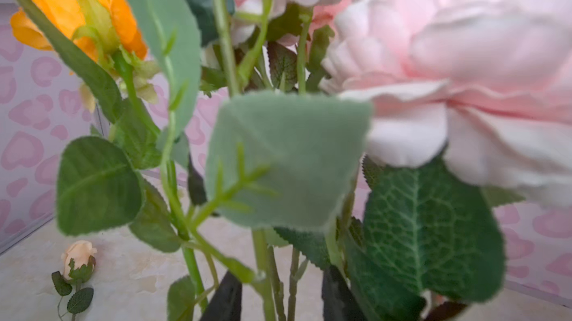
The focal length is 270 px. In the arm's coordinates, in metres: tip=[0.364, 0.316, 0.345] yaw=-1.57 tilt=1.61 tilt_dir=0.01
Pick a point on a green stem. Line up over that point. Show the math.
Green stem: at (268, 308)
Spot straight below the gripper: (276, 300)
Gap right in the image ≈ -0.003 m
Gap up in the image ≈ 0.006 m, after correcting for the viewing angle (in raw pixels, the point is below the landing spot)
Image right, in the arm's axes = (cos(yaw), sin(yaw)) = (cos(-1.57), sin(-1.57)) = (0.001, -1.000)
Image up, in the arm's axes = (-sin(yaw), cos(yaw)) = (1.000, 0.001)
Move = gap right × image right + gap up × image up = -0.003 × (0.001, -1.000) + 0.006 × (1.000, 0.001) = (0.006, 0.003) m
New position = tip + move = (0.364, 0.316) + (0.006, 0.003) = (0.370, 0.319) m
Length of the move = √(0.006² + 0.003²) = 0.007 m
Already lined up (within 0.02 m)? 0.007 < 0.02, so yes
